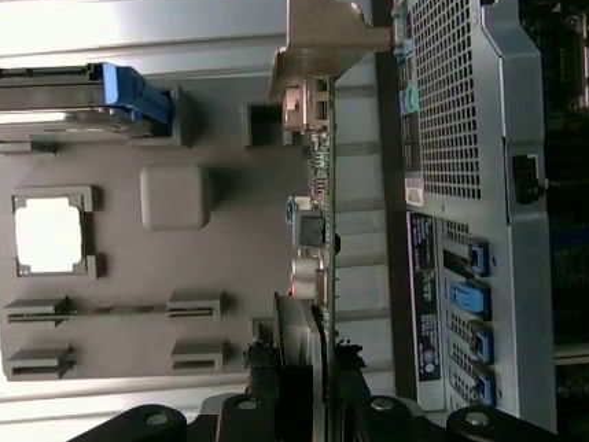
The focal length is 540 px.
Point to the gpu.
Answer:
(313, 214)

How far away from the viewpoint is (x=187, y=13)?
1.206 ft

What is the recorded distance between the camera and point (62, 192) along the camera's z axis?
357mm

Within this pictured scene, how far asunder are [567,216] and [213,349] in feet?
0.852

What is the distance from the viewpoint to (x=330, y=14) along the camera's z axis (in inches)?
4.72

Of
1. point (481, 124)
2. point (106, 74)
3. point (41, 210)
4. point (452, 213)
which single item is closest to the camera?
point (106, 74)

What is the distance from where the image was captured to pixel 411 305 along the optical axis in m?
0.382

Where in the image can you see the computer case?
(460, 118)

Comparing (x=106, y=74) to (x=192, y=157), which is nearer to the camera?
(x=106, y=74)

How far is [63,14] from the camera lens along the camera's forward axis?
1.195ft

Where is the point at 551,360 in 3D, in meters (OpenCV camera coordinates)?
(0.106, 0.057, 0.227)

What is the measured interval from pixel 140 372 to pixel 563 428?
0.289 m

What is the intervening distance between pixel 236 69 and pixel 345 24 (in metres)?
0.266

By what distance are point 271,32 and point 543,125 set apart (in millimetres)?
213

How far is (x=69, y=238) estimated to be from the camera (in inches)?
14.04

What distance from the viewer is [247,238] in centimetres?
38.1

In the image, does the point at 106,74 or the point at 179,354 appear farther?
the point at 179,354

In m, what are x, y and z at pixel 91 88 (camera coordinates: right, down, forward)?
(-0.085, -0.055, 0.220)

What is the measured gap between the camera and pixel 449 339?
36.7cm
